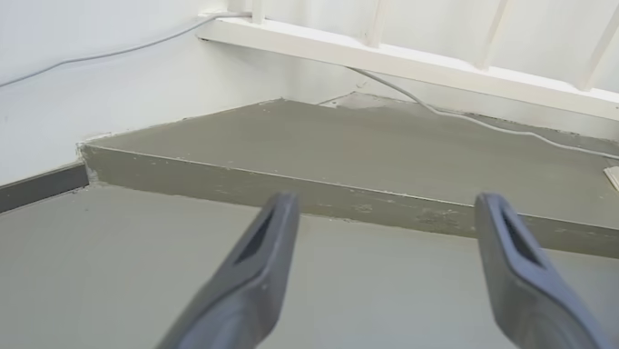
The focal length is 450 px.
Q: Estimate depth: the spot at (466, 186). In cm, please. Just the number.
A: 77.1
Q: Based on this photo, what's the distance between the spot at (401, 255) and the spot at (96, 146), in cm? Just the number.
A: 50.8
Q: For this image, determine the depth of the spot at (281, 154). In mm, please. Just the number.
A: 774
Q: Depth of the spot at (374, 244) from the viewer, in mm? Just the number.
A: 732
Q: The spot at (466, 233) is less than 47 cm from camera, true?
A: No
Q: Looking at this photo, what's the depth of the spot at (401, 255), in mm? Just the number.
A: 718
